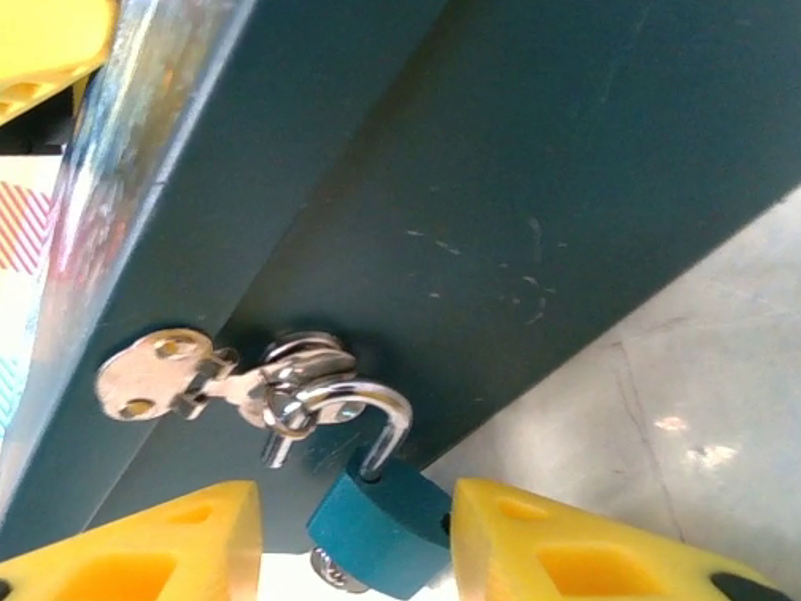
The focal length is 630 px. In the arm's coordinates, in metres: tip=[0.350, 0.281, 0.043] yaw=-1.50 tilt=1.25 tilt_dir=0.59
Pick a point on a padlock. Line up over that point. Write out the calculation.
Padlock: at (382, 528)
Where the gripper would land: (421, 517)
Gap right in the image ≈ -0.007 m
Gap up in the image ≈ -0.001 m
Image right, in the arm's axes = (cos(yaw), sin(yaw)) = (cos(-1.50), sin(-1.50)) = (0.071, -0.997)
Image up, in the arm's axes = (-sin(yaw), cos(yaw)) = (0.997, 0.071)
Move = gap right × image right + gap up × image up = -0.007 × (0.071, -0.997) + (-0.001) × (0.997, 0.071) = (-0.001, 0.007) m
New position = tip + move = (0.350, 0.281) + (-0.001, 0.007) = (0.349, 0.288) m
Length of the move = √((-0.001)² + 0.007²) = 0.007 m
Lined up before moving (within 0.02 m)? 0.007 < 0.02, so yes
